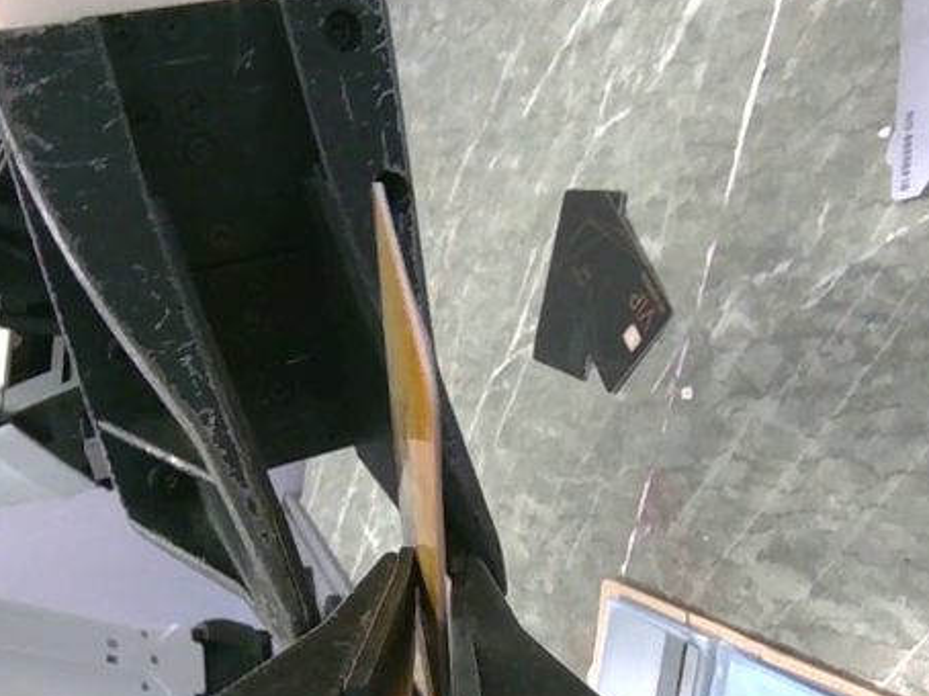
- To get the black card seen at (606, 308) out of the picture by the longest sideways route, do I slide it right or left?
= left
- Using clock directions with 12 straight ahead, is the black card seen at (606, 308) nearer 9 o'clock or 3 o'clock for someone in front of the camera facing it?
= 9 o'clock
